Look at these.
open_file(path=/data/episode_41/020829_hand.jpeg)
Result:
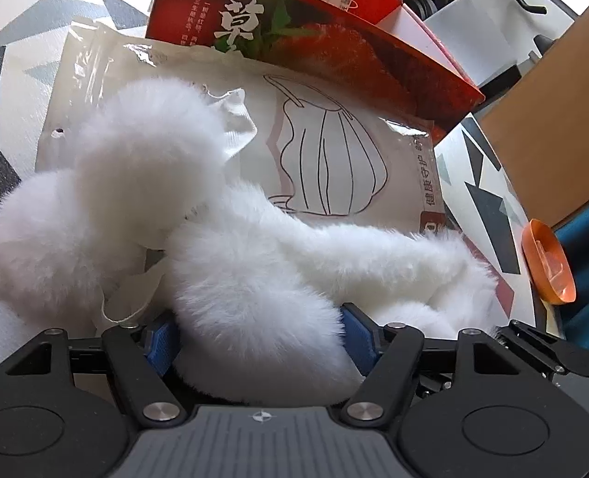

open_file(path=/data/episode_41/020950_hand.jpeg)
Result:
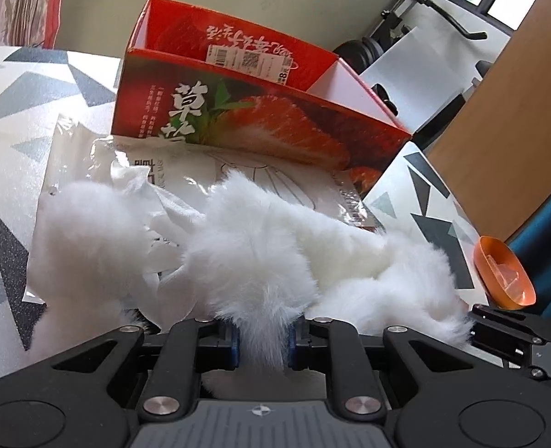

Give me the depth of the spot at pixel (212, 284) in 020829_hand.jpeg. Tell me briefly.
Close to 11.8 centimetres.
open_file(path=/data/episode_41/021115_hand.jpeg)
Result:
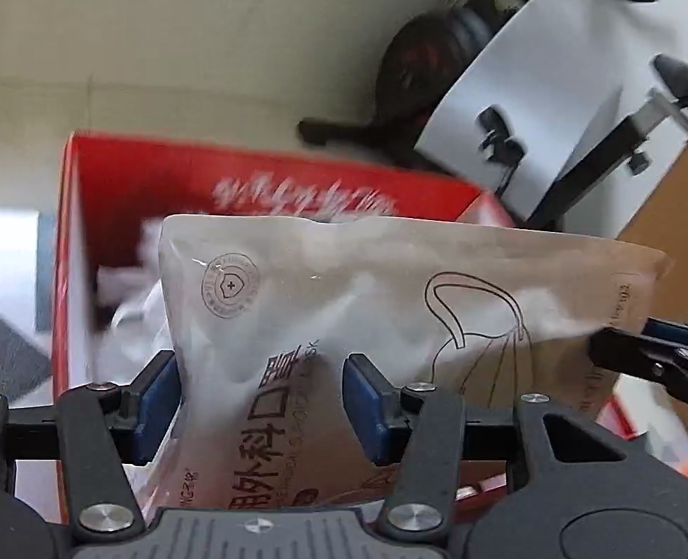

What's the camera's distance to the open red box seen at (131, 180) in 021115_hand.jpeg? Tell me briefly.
It's 28.9 centimetres away.
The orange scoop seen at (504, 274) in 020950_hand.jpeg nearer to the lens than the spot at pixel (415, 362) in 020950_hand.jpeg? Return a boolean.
false
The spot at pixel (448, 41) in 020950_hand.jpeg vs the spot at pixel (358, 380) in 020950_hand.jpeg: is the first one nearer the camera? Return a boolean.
false
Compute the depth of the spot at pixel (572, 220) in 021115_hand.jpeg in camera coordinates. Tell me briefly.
Close to 123.9 centimetres.
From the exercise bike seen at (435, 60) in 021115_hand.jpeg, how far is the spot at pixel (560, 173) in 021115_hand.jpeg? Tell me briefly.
About 51.1 centimetres, straight-line.
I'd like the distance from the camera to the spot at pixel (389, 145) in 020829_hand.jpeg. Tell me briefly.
Estimated at 23.3 centimetres.
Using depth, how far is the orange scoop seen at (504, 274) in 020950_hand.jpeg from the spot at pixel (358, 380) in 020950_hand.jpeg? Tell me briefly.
Looks like 57.4 centimetres.
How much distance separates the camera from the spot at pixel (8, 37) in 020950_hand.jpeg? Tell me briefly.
Close to 43.8 centimetres.
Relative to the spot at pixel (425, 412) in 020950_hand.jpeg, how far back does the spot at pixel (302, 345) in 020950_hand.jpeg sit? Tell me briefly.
Depth difference is 4.4 centimetres.
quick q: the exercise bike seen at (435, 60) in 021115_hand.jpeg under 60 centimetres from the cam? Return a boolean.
false
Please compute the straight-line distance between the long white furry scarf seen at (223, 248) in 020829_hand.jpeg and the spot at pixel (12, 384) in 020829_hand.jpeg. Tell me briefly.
Roughly 8.5 centimetres in a straight line.
